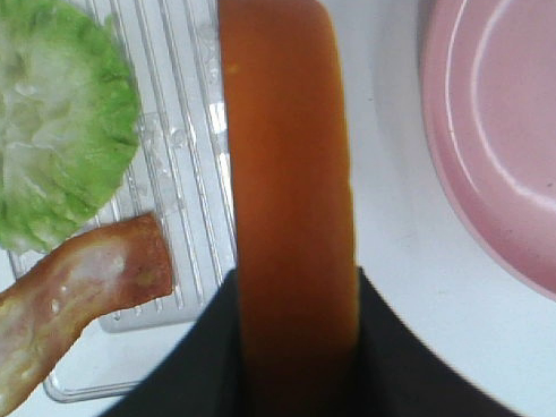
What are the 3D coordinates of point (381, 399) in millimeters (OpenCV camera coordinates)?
(13, 24, 74)

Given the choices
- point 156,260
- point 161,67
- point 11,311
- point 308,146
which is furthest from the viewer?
point 156,260

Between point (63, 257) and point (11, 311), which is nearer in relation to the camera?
point (11, 311)

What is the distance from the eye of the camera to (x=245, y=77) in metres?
0.08

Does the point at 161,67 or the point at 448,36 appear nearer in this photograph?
the point at 448,36

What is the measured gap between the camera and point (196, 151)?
0.27m

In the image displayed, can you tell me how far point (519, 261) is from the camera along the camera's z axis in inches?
10.14

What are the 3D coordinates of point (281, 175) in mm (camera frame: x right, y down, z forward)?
(0, -5, 78)

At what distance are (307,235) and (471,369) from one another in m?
0.25

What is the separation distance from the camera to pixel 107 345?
0.986ft

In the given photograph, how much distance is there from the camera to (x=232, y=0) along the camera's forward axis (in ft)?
0.28

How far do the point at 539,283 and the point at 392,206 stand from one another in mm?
72

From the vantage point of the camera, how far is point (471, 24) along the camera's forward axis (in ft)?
0.78

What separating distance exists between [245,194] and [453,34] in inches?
7.55

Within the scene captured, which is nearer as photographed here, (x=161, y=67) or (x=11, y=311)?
(x=11, y=311)

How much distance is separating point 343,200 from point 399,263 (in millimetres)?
210

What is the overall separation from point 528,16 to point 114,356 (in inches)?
10.22

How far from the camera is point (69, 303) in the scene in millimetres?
269

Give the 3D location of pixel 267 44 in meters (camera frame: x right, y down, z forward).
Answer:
(-0.002, -0.024, 0.080)

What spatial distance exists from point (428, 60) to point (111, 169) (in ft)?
0.50

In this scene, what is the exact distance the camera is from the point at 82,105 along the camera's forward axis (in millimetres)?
258

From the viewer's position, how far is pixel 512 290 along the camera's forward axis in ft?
0.92

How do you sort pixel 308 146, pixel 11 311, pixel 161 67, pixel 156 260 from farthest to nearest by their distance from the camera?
pixel 156 260 → pixel 161 67 → pixel 11 311 → pixel 308 146
